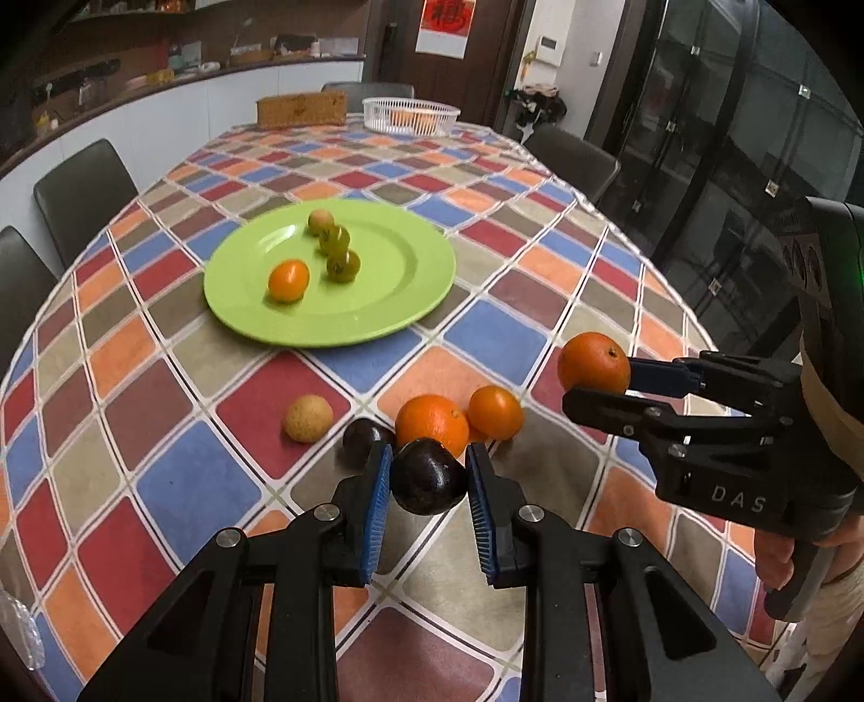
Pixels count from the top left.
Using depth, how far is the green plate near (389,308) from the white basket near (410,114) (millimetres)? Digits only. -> 656
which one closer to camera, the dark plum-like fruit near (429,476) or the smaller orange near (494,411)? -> dark plum-like fruit
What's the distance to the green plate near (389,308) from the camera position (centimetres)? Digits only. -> 23.7
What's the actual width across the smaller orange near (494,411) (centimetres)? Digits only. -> 3.4
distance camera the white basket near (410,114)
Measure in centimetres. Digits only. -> 60.7
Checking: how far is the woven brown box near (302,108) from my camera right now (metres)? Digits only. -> 0.638
